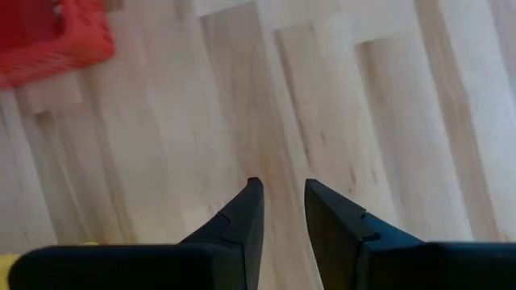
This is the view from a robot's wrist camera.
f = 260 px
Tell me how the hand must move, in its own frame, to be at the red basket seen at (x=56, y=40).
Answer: 0.100 metres to the left, 0.059 metres up, 0.024 metres forward
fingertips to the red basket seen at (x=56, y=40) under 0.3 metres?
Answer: yep
